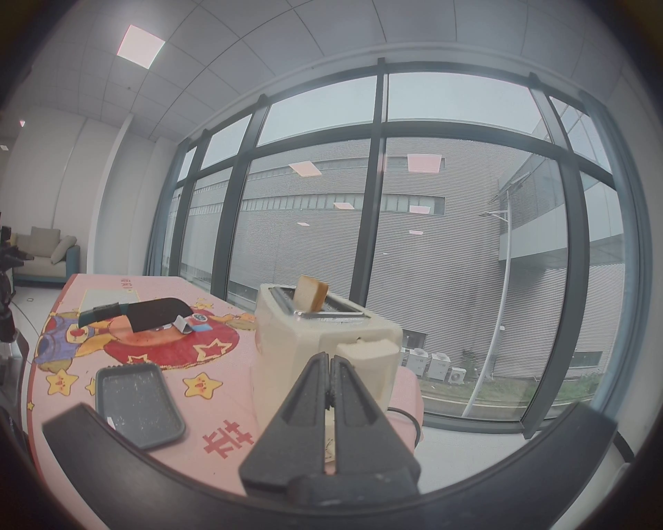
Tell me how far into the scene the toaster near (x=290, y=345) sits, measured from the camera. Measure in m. That's 0.124 metres.
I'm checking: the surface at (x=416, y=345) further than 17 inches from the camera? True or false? True.
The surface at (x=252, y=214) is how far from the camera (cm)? Somewhere near 163.9 centimetres.
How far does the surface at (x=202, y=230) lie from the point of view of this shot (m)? Maybe 2.030 metres.
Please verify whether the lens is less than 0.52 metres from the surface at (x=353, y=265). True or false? False.
